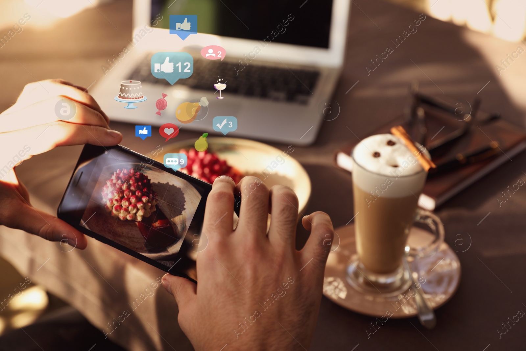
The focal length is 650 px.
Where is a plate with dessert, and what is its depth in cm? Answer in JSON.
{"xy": [244, 163], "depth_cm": 76.7}
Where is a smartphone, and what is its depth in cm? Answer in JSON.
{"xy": [139, 207], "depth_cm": 58.5}
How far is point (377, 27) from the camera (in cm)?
113.4
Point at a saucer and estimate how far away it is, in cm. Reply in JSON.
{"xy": [402, 302], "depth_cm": 65.0}
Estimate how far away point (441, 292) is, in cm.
65.2
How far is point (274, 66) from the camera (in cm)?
95.1
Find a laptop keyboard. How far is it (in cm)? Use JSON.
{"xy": [243, 79], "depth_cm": 93.5}
